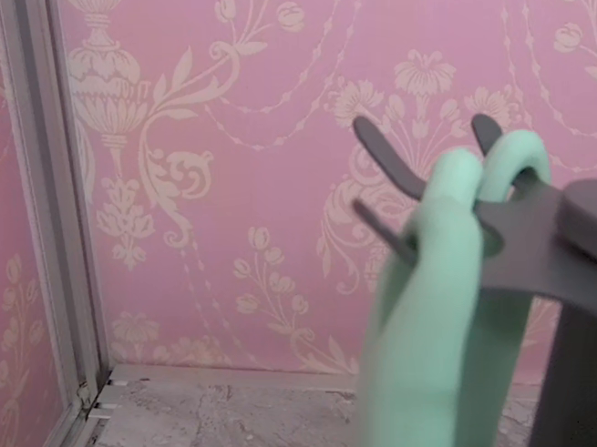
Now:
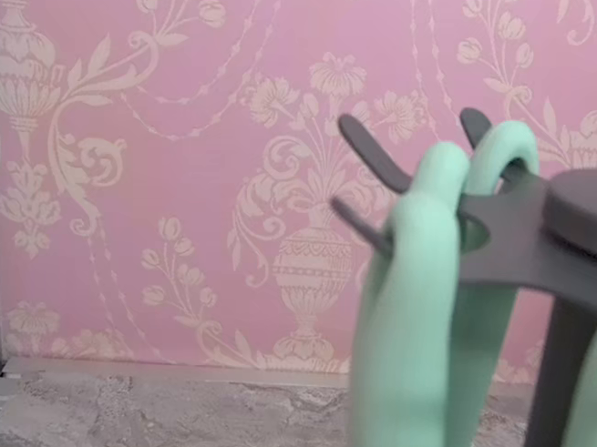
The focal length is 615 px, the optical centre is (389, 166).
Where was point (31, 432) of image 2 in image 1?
[137, 445]
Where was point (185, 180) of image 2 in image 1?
[272, 190]
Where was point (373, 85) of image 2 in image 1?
[462, 81]
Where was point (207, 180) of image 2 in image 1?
[294, 189]
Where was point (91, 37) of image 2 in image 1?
[173, 51]
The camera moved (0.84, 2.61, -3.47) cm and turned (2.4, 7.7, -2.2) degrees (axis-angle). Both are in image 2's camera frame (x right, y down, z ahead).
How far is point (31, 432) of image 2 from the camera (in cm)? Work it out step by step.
Match in image 1: (137, 445)
Lens distortion: small, but non-square pixels can throw off triangulation
Depth by eye ~ 53.3 cm
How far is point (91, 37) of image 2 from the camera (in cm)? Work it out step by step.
Match in image 1: (173, 51)
Lens distortion: small, but non-square pixels can throw off triangulation
Depth by eye ~ 53.3 cm
